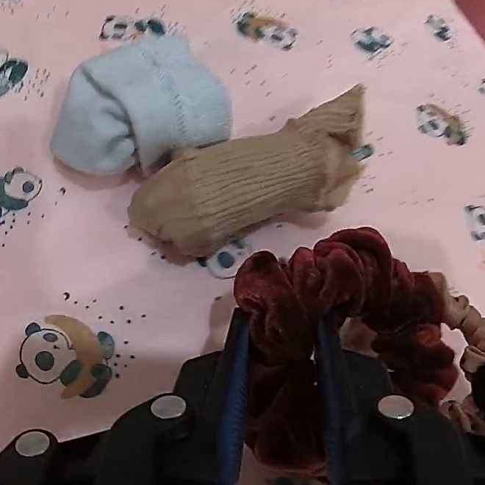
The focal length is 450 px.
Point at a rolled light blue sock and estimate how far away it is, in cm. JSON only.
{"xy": [145, 115], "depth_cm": 14.9}
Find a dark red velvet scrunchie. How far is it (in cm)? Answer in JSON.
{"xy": [380, 299], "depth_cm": 12.7}
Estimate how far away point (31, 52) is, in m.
0.189
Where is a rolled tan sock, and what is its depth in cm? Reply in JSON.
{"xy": [248, 181], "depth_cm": 15.1}
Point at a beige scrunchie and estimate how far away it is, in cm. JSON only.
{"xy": [479, 336], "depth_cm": 14.5}
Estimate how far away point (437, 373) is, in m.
0.129
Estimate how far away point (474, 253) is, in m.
0.210
